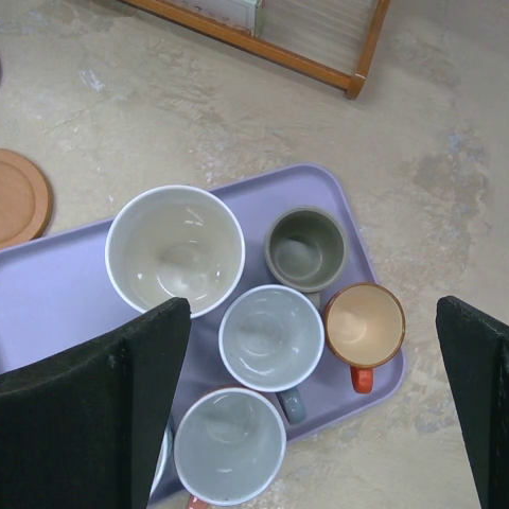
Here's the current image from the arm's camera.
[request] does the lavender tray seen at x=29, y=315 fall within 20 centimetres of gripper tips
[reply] No
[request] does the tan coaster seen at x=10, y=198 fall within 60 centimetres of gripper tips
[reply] Yes
